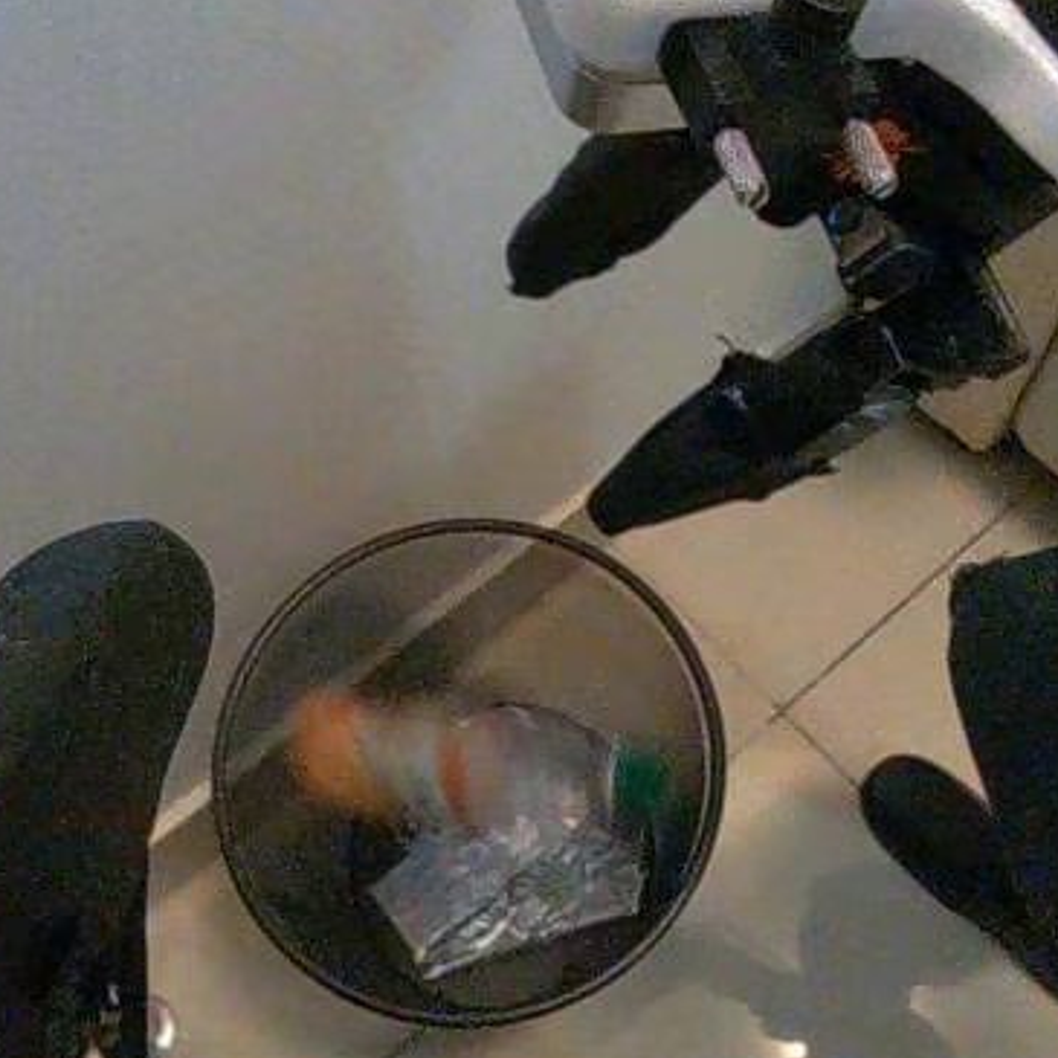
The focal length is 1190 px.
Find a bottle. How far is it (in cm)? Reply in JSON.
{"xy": [511, 766], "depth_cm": 76.3}
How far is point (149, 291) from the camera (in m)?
0.450
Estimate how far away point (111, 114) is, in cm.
38.7
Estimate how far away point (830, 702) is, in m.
0.811
